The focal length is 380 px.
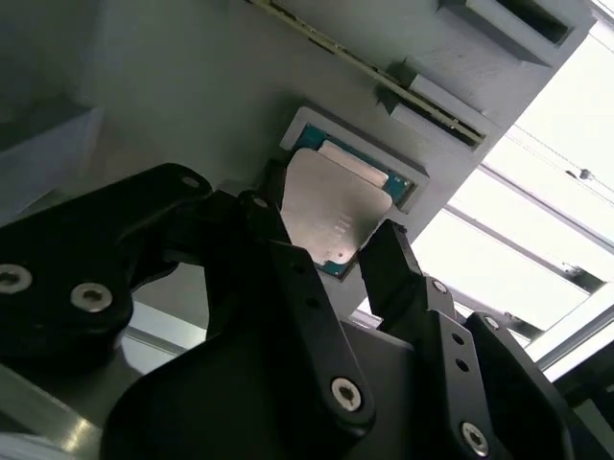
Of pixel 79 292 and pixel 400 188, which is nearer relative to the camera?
pixel 79 292

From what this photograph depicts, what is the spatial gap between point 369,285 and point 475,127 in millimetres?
65

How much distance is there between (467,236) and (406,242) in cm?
5.4

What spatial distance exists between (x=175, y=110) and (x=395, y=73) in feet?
0.278

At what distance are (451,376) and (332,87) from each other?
0.346 feet

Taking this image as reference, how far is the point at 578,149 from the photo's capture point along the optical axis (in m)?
0.157

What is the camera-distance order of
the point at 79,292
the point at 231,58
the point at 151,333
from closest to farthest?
1. the point at 79,292
2. the point at 231,58
3. the point at 151,333

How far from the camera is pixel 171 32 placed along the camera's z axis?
133 mm

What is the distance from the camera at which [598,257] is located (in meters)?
0.184

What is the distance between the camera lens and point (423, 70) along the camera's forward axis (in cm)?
13.5

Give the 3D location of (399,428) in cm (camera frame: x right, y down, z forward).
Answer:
(1.7, 3.6, 6.8)

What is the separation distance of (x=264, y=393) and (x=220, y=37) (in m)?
0.120

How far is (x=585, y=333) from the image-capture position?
8.14 inches

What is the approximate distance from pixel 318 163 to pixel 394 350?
0.251ft

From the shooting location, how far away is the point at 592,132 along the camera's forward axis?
15.4 centimetres

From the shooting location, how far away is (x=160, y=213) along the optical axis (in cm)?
9.0

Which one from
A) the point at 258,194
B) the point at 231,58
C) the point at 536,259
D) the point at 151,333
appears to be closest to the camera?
the point at 258,194

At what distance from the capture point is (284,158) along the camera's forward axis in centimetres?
15.4

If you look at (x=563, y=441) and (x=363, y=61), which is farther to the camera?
(x=363, y=61)

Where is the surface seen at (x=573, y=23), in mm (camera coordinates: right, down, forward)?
(76, -58, 107)

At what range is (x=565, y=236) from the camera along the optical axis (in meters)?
0.179

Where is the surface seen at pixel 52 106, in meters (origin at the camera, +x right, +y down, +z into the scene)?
(-0.094, -0.045, 0.139)
